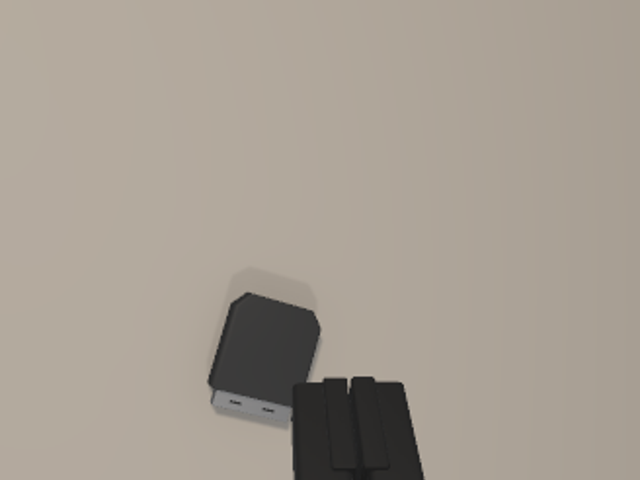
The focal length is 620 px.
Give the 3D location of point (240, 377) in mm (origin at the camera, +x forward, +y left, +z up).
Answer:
(236, 30, -53)

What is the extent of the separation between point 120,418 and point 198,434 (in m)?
0.031

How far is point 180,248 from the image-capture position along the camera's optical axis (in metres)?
0.238

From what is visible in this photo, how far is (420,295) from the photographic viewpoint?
272mm

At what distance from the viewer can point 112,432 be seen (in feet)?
0.752

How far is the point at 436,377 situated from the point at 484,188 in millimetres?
87

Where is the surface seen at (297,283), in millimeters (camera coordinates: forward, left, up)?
(253, 9, -18)

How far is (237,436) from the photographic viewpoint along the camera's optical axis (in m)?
0.245

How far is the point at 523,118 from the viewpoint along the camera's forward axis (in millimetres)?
289

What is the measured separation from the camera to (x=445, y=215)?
276mm

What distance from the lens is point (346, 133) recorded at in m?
0.260

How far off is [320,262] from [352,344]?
37mm

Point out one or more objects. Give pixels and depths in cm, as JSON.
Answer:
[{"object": "plug", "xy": [262, 356], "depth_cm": 23.9}]

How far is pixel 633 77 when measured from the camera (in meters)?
0.310

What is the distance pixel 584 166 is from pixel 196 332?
19.7cm
